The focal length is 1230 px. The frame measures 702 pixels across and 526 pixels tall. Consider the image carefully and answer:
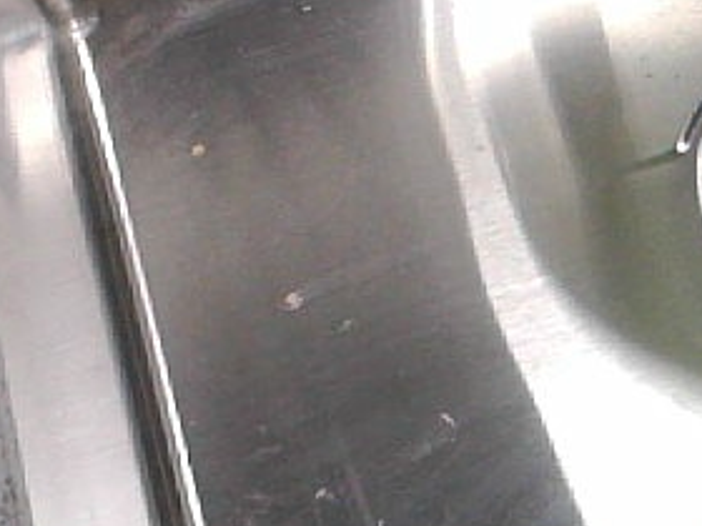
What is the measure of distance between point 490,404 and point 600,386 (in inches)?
1.64

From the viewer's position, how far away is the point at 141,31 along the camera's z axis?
49.0 centimetres

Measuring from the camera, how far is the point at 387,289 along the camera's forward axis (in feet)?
1.551

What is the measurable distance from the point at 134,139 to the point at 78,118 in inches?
0.91

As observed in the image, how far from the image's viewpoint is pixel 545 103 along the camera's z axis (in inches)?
19.41

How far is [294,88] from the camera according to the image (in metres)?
0.488

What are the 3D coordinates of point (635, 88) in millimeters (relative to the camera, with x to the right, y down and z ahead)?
(113, -70, 497)

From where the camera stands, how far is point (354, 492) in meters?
0.457

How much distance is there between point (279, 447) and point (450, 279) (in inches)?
3.55

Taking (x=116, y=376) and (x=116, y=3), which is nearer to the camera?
(x=116, y=376)

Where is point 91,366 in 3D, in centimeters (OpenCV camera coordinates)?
(-8.6, 3.5, 40.8)

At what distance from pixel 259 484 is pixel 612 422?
0.431 feet

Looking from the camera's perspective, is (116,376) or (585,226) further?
(585,226)

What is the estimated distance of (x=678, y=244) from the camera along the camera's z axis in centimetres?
48.4

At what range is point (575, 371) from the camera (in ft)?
1.546

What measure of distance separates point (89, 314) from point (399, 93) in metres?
0.154

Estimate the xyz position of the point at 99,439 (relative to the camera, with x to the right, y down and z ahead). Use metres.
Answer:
(-0.082, 0.057, 0.402)

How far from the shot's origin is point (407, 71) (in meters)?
0.492

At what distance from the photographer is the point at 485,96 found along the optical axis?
0.492 metres

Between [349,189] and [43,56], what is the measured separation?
0.132m
